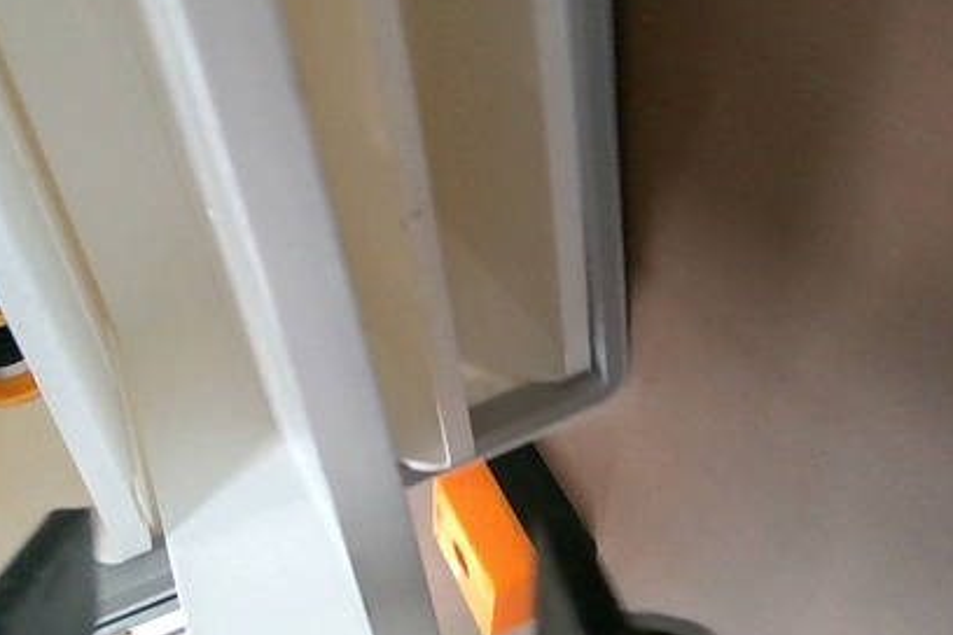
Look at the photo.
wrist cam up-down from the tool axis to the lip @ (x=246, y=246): 6 centimetres up
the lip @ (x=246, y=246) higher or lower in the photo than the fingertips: higher
